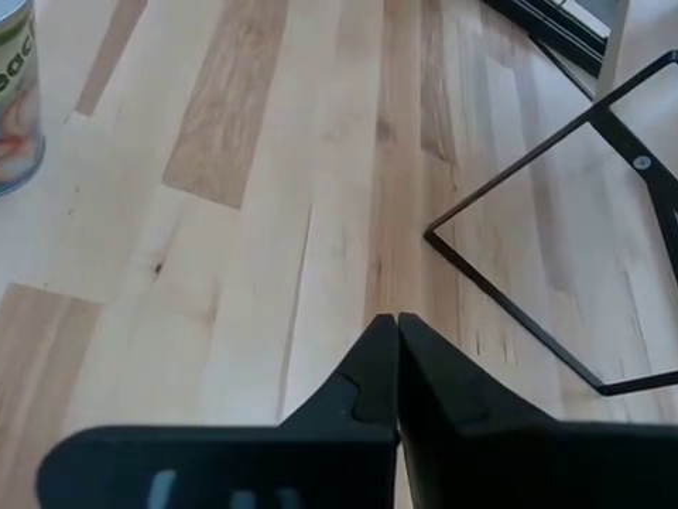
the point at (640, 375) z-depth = 40.3 cm.
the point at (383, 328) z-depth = 9.4 cm.
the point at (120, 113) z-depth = 26.3 cm.
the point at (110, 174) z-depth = 24.5 cm.
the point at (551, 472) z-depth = 3.6 cm.
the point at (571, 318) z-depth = 38.7 cm.
